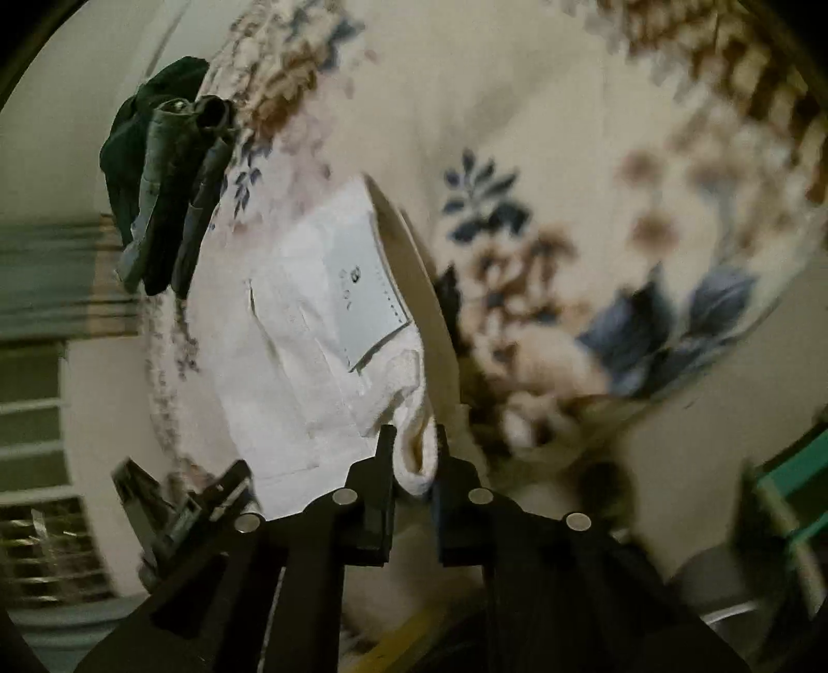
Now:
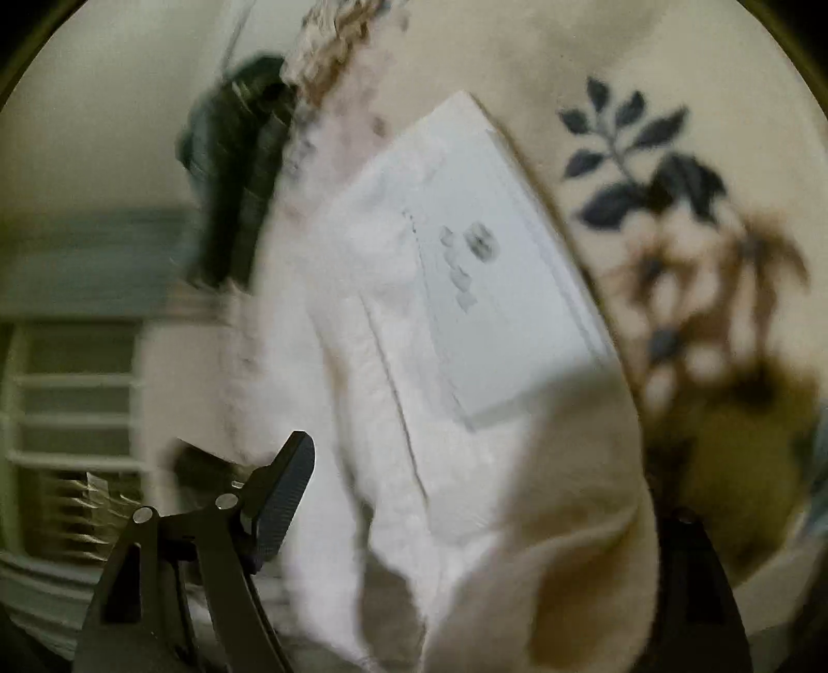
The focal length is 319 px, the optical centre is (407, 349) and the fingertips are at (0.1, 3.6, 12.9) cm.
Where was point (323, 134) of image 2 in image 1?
[271, 166]
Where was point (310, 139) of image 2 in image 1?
[259, 168]
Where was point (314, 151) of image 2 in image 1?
[263, 180]
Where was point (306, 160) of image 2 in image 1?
[255, 187]
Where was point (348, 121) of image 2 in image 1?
[296, 161]
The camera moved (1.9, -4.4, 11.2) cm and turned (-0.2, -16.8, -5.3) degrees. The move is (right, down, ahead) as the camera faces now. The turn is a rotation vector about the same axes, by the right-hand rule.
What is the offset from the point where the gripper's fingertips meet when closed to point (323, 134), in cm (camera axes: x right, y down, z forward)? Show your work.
Match in image 1: (271, 166)
Lens distortion: too large to triangulate
Depth by eye ≈ 20.9 cm
Right of the camera ≈ -6.8 cm
Down from the camera ≈ -17.4 cm
From the fingertips = (right, down, depth) − fingertips = (-6.8, -17.4, 20.9) − (0.1, 3.6, 12.9) = (-6.9, -21.0, 8.0) cm
Would the fingertips close on that exact spot? no
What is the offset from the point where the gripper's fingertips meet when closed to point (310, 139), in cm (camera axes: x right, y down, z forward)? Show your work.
Match in image 1: (259, 168)
Lens distortion: too large to triangulate
Depth by eye ≈ 23.7 cm
Right of the camera ≈ -9.0 cm
Down from the camera ≈ -19.4 cm
From the fingertips = (right, down, depth) − fingertips = (-9.0, -19.4, 23.7) − (0.1, 3.6, 12.9) = (-9.1, -23.0, 10.8) cm
Would the fingertips close on that exact spot? no
